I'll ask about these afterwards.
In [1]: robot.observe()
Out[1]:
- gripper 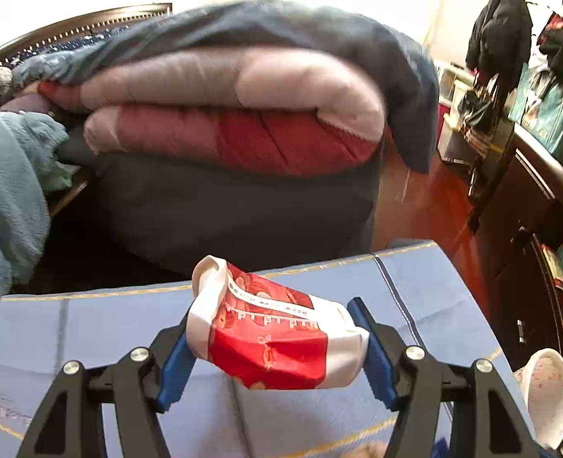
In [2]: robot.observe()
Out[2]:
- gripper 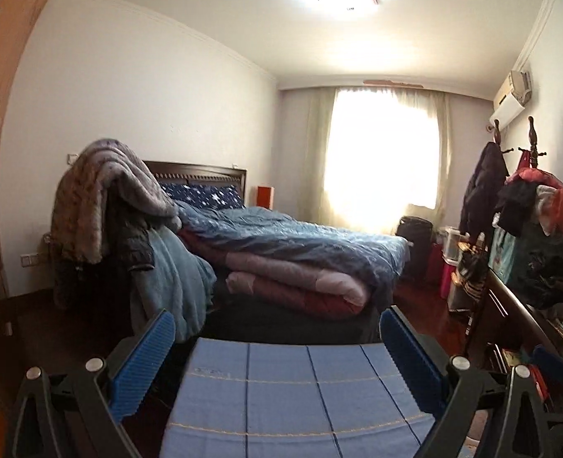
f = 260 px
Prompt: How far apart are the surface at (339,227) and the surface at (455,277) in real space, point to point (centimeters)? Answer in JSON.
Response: {"answer_cm": 176.3}

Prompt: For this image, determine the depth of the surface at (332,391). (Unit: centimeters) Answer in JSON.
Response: {"answer_cm": 49.7}

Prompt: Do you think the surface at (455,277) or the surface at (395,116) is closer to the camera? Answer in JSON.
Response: {"answer": "surface at (455,277)"}

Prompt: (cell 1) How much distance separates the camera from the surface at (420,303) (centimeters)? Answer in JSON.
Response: {"answer_cm": 22.3}

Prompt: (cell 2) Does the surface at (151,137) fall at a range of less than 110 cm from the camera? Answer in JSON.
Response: {"answer": false}

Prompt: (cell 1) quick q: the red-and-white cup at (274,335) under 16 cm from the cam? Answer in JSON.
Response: {"answer": true}

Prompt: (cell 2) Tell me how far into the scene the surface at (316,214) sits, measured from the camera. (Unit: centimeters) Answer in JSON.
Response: {"answer_cm": 359.2}

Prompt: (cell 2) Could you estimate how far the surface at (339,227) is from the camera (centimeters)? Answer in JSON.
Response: {"answer_cm": 344.6}

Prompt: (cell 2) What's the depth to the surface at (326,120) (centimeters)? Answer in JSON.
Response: {"answer_cm": 341.0}

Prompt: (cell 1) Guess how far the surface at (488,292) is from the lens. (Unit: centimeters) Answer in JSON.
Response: {"answer_cm": 79.5}

